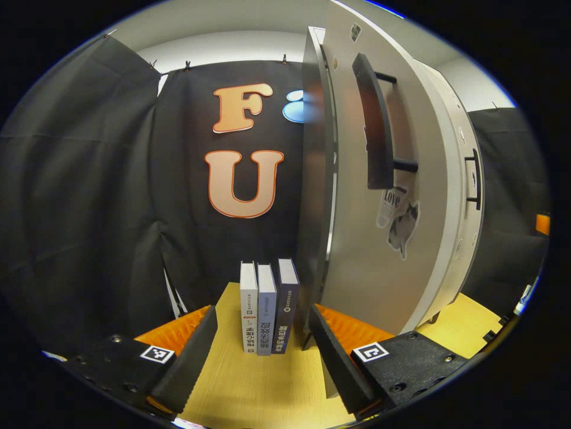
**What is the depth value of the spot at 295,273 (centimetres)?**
Around 39.3 centimetres.

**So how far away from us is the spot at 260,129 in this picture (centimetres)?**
Roughly 68.3 centimetres from the viewpoint.

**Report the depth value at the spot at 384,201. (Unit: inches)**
Approximately 7.2 inches.

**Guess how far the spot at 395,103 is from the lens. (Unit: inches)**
I'd estimate 5.3 inches.

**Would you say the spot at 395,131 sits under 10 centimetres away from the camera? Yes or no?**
No

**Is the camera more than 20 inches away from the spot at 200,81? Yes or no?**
Yes

